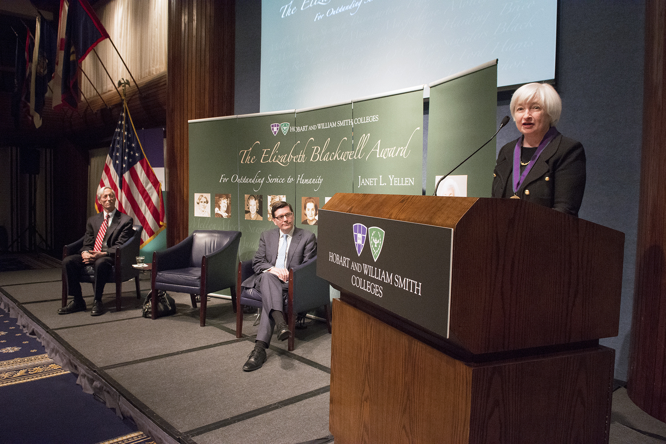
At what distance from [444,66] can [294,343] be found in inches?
97.8

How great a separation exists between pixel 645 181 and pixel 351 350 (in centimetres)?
213

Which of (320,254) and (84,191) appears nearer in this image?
(320,254)

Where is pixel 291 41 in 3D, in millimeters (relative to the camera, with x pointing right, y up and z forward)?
(-430, 1874, 4758)

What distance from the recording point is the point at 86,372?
2992 mm

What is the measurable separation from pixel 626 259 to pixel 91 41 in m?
6.43

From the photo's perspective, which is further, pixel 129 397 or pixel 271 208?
pixel 271 208

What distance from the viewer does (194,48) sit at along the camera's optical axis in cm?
564

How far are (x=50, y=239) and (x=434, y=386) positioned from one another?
1148 cm

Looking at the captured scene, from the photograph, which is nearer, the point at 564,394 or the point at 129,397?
the point at 564,394

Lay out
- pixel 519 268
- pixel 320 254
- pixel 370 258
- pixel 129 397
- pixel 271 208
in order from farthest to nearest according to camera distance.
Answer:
pixel 271 208 → pixel 129 397 → pixel 320 254 → pixel 370 258 → pixel 519 268

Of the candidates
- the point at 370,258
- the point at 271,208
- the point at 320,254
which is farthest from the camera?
the point at 271,208

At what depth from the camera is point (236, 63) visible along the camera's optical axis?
5676mm

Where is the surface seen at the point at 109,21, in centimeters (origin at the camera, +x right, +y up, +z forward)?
(-403, 361, 824)

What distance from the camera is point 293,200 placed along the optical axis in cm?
447

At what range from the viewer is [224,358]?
130 inches

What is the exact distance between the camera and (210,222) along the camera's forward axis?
5125mm

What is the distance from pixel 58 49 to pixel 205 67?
8.18 ft

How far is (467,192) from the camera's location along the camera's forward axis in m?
2.93

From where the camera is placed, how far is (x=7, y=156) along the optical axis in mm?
10055

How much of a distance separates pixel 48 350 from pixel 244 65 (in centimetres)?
370

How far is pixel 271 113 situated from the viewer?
4578 millimetres

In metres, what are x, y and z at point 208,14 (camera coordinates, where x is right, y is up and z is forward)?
(-1.51, 2.52, 5.55)
